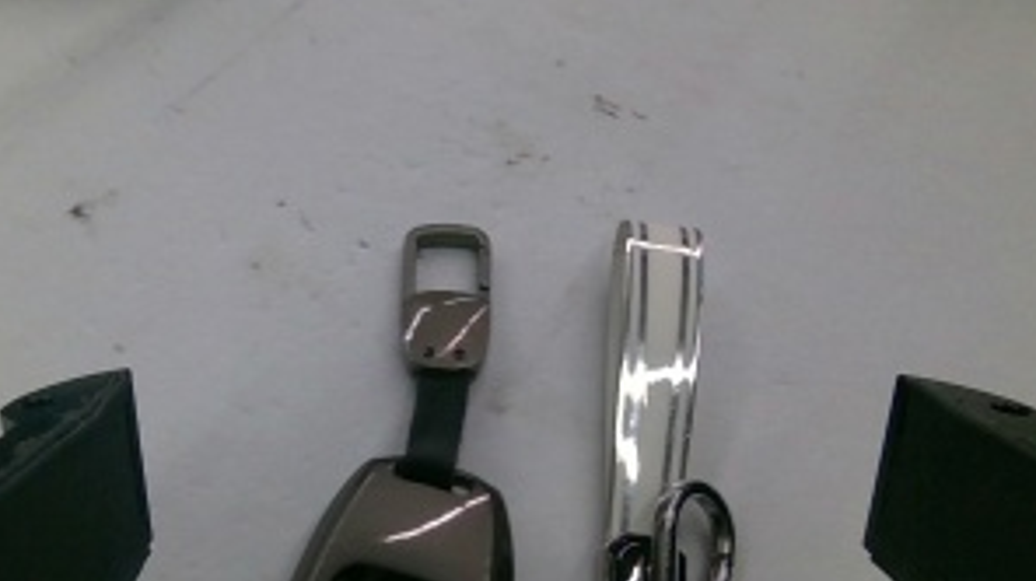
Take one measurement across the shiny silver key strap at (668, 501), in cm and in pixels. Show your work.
Real span ≈ 2.2 cm
Endpoints: (610, 500), (722, 503)
Span in pixels = √((722 - 610)² + (503 - 500)²) = 112 px
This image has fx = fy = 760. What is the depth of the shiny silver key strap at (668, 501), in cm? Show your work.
Distance = focal length × real span / span in pixels = 760 × 2.2 / 112 = 14.9 cm
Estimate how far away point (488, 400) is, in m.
0.173
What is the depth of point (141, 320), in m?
0.181
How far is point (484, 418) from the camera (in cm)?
17.1
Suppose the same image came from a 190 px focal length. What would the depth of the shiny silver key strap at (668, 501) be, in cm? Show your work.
Distance = focal length × real span / span in pixels = 190 × 2.2 / 112 = 3.7 cm
